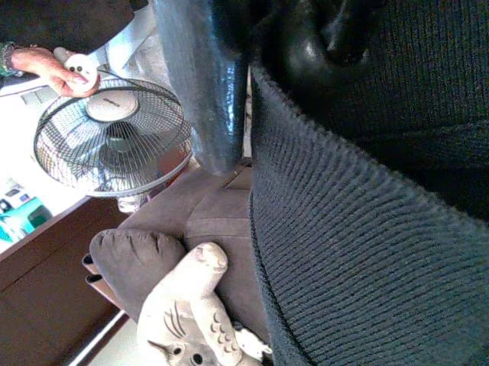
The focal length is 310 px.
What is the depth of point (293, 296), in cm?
7.3
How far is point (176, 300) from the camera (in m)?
0.544
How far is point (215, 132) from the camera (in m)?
0.069
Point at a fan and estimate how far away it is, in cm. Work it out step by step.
Location: (116, 142)
Edges: (94, 95), (134, 195)
Span in the image = sqrt((134 - 94)^2 + (195 - 95)^2) = 108 px
Actual span: about 20.1 cm
Depth = focal length * actual span / span in the image = 310 * 20.1 / 108 = 57.7 cm
